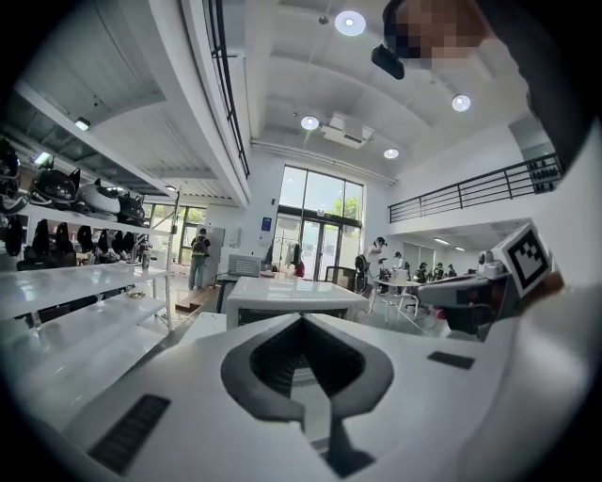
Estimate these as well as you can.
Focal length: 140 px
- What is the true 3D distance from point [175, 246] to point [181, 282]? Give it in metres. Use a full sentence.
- Between point [175, 246] and point [181, 282], the distance is 1.57 metres.
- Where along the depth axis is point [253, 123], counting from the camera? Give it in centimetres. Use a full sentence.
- Relative to the camera, point [253, 123] sits at a depth of 384 centimetres.
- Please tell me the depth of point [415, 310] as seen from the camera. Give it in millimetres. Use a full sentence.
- The range from the camera to point [415, 310] is 2674 millimetres.
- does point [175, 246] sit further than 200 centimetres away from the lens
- Yes.
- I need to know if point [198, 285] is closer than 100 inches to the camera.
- No.
